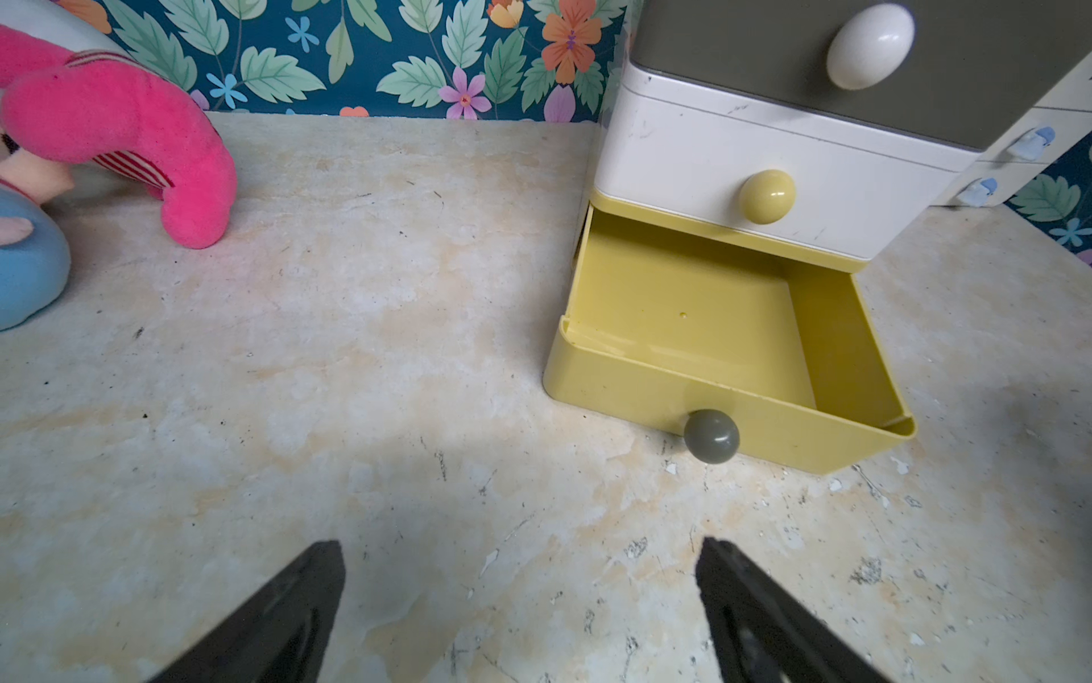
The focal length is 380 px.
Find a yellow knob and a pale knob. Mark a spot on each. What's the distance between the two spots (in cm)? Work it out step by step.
Yellow knob: pixel (768, 195), depth ≈ 21.8 cm
Pale knob: pixel (870, 48), depth ≈ 16.4 cm
Difference across the image ≈ 4.1 cm
Depth difference = 21.8 - 16.4 = 5.4 cm
Distance = √(difference across the image² + depth difference²) = √(4.1² + 5.4²) = 6.8 cm
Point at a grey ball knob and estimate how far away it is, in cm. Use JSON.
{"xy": [711, 432], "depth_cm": 21.0}
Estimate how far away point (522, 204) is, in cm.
37.5
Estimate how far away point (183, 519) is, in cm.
18.9
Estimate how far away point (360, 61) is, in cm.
41.8
